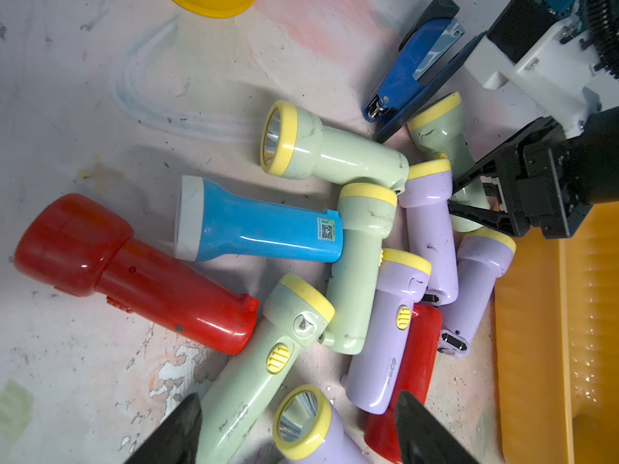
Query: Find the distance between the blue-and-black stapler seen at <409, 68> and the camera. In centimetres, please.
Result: 24.3cm.
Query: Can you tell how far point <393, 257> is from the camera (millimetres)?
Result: 213mm.
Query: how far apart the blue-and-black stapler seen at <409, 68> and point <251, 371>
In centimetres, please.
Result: 26.4cm.
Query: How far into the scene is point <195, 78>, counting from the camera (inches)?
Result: 7.4in.
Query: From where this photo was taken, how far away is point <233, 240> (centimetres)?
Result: 15.6cm.
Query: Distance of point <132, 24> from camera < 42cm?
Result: Yes.
